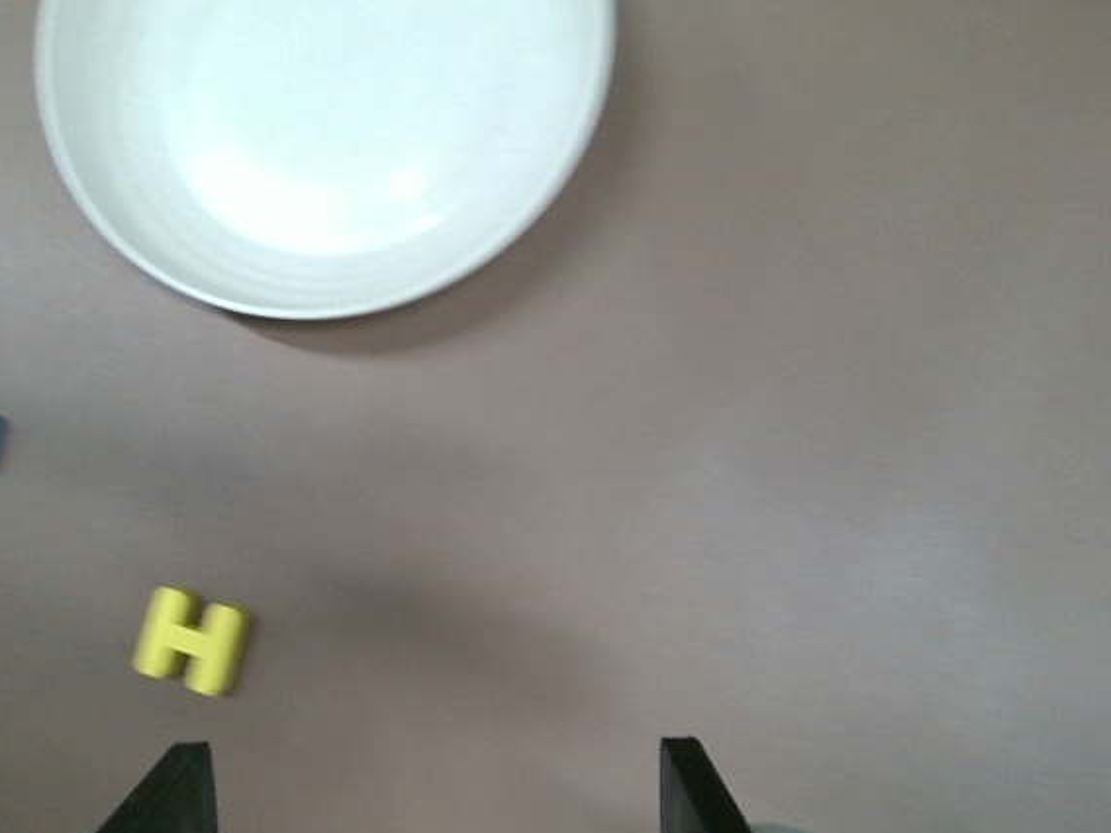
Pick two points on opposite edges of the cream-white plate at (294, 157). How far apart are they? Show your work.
True size ≈ 17.9 cm
Edge pixels: (55, 159), (579, 159)
Apparent size = 579 − 55 = 524 px
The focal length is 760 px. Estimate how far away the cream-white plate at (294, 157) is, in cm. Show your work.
Depth = focal length × true size ÷ apparent size = 760 × 17.9 ÷ 524 = 26.0 cm
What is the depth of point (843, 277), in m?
0.262
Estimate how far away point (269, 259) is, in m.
0.274
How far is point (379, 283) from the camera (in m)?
0.259
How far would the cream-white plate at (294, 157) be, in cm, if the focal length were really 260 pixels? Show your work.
Depth = focal length × true size ÷ apparent size = 260 × 17.9 ÷ 524 = 8.9 cm
